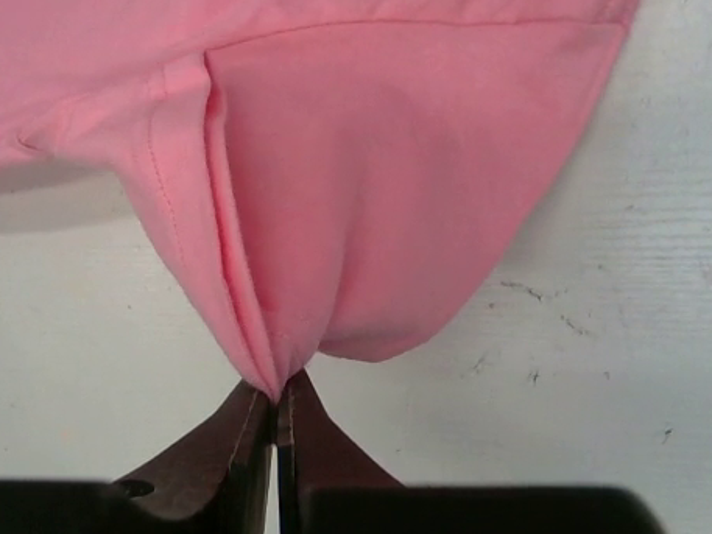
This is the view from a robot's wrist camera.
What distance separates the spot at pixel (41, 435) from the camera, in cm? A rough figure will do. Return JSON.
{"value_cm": 35}
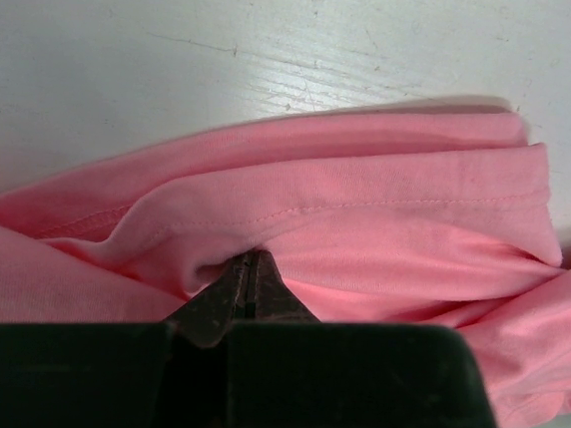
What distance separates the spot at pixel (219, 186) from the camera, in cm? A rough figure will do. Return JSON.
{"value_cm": 12}
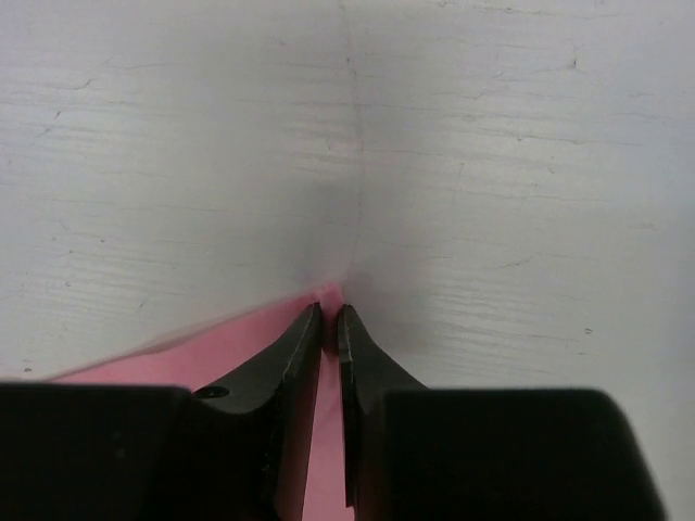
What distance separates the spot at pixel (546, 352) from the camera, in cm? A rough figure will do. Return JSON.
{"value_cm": 15}
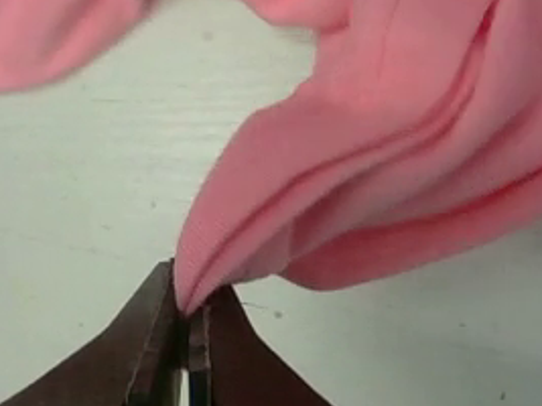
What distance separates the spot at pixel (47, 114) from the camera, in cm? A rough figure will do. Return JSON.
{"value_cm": 26}
